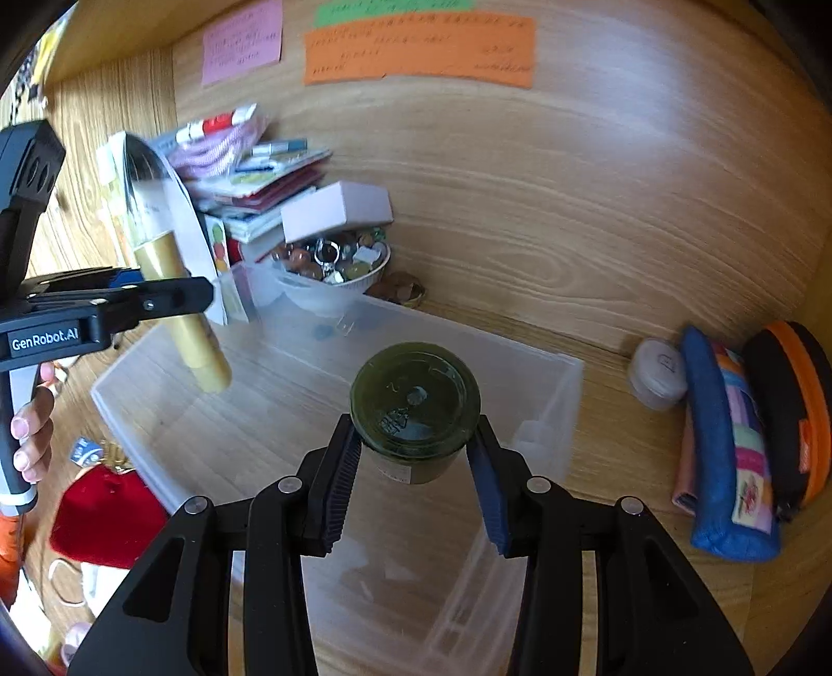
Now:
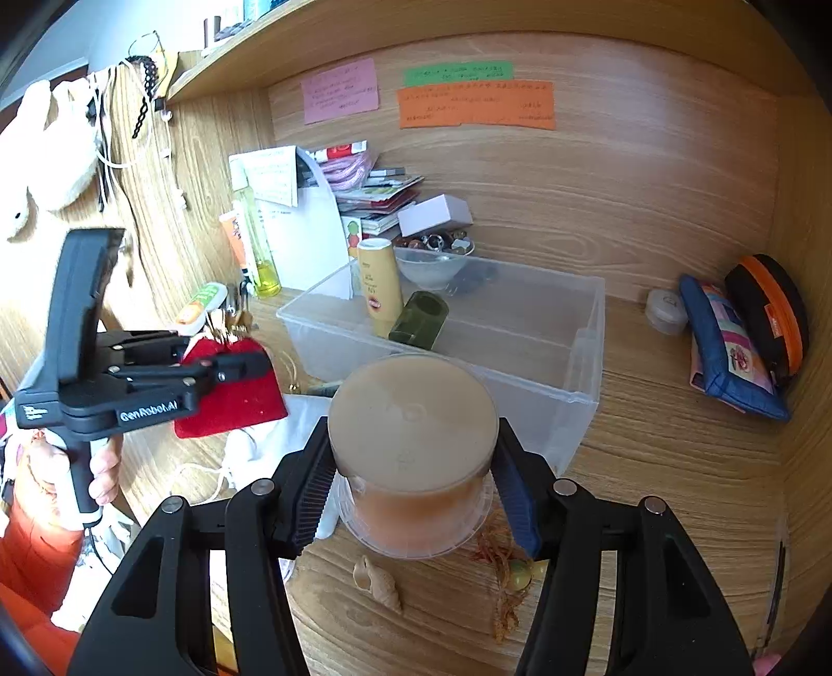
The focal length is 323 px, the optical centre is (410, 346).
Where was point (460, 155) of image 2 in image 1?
[381, 121]
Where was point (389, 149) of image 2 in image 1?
[290, 114]
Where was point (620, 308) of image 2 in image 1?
[594, 361]
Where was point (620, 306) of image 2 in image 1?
[595, 356]
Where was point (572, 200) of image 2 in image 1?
[545, 199]
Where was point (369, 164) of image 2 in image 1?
[251, 138]
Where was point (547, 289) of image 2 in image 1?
[480, 362]
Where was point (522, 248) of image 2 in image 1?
[463, 261]
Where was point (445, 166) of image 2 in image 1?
[360, 136]
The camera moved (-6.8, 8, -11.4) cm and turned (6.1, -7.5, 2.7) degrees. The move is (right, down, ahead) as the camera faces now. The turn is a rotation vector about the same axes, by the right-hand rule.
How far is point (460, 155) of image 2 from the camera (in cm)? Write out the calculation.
In image 1: (381, 121)
Lens distortion: too large to triangulate
Depth by eye ≈ 36.5 cm
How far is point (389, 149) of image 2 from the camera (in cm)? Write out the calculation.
In image 1: (290, 114)
Lens distortion: too large to triangulate
Depth by eye ≈ 40.1 cm
